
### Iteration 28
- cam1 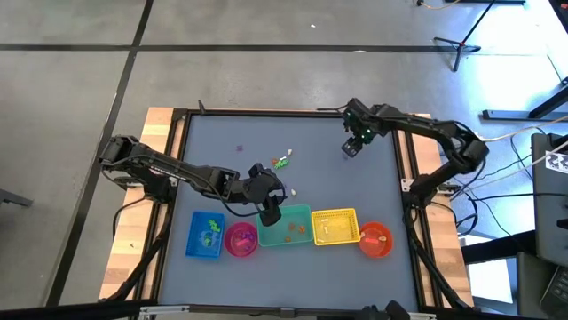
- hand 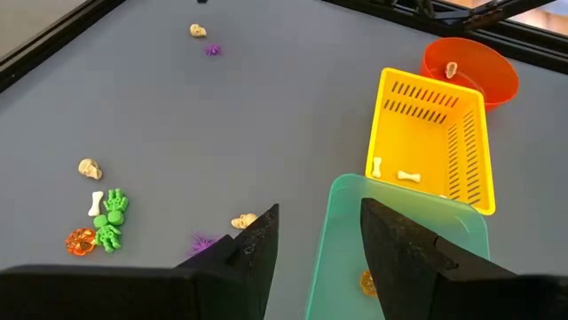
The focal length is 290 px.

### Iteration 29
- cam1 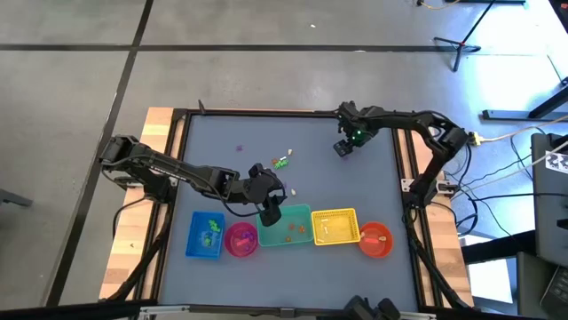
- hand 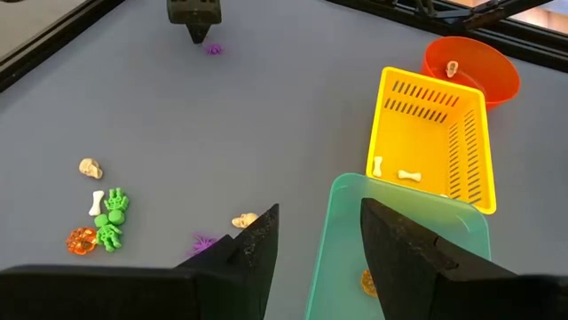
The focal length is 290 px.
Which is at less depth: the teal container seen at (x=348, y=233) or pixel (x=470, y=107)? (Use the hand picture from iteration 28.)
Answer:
the teal container seen at (x=348, y=233)
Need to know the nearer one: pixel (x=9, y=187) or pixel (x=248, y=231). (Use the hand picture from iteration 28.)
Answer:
pixel (x=248, y=231)
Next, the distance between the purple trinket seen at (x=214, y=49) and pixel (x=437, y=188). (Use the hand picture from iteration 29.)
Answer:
~33.5 cm
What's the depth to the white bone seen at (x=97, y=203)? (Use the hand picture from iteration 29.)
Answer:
~26.9 cm
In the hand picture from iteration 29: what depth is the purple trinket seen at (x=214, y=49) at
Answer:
~39.7 cm
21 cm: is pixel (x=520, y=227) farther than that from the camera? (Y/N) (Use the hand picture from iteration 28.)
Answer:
Y
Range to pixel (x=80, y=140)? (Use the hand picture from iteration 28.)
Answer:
~30.8 cm
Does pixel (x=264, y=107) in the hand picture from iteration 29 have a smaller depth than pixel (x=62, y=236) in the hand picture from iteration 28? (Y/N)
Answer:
N
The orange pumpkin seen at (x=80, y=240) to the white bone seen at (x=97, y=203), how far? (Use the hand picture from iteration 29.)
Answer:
~3.6 cm
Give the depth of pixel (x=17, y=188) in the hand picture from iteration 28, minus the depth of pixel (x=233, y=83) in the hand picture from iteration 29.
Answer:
-9.2 cm
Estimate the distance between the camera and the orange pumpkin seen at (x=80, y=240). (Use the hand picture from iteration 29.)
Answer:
~24.8 cm
